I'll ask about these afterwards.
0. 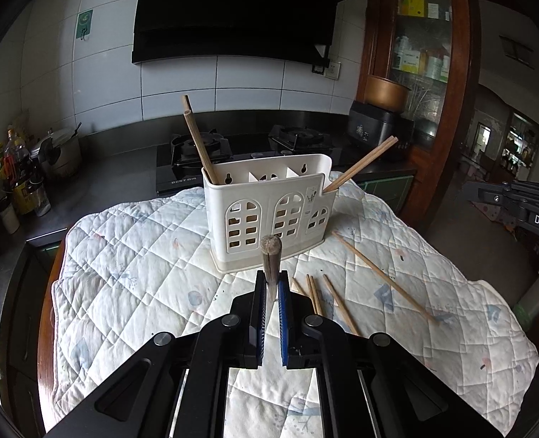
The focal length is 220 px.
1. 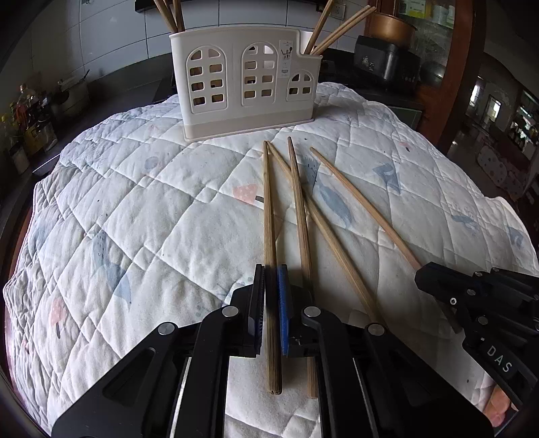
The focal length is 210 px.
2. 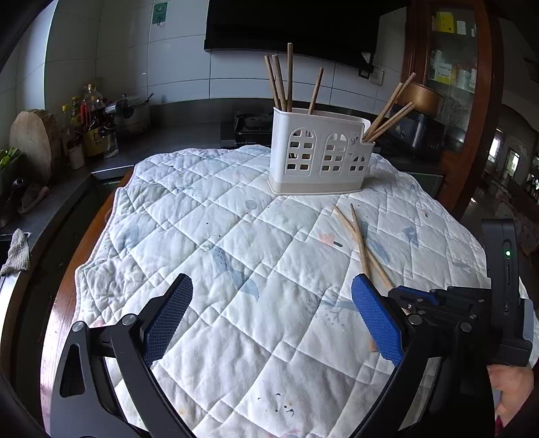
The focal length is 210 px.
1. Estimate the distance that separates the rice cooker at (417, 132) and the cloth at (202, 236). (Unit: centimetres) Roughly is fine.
104 cm
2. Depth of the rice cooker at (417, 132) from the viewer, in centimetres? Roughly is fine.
76 cm
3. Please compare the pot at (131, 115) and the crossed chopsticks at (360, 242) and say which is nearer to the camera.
The crossed chopsticks
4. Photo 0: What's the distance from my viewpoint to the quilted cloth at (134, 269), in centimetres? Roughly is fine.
29 cm
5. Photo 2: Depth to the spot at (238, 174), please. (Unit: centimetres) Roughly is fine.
41 cm
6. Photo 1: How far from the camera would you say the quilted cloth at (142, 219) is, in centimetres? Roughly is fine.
16 cm
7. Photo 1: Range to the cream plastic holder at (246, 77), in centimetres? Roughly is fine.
20 cm
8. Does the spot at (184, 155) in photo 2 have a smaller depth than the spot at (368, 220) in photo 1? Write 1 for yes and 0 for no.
0
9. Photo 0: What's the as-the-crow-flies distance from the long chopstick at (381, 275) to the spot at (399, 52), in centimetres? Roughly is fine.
128 cm
